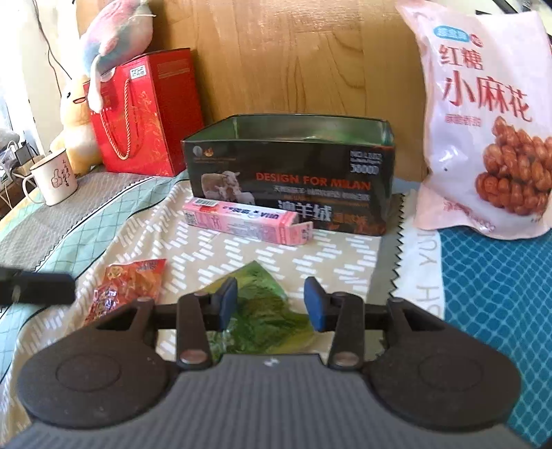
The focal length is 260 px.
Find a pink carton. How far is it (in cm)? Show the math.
Position in the image: (246, 222)
Edge pixels: (245, 237), (250, 205)
Apparent size = sqrt((250 - 245)**2 + (237 - 205)**2) = 32 px
Actual size ~ 3.0 cm
Distance = focal length * actual size / apparent size = 260 * 3.0 / 32 = 24.4 cm
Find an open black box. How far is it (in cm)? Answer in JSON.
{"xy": [289, 180], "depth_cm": 22.0}
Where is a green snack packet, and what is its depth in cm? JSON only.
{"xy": [262, 310], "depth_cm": 15.3}
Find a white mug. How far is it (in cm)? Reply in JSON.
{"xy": [51, 178], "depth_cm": 33.7}
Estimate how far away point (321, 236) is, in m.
0.227
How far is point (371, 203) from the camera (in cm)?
20.5
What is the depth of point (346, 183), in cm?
20.3
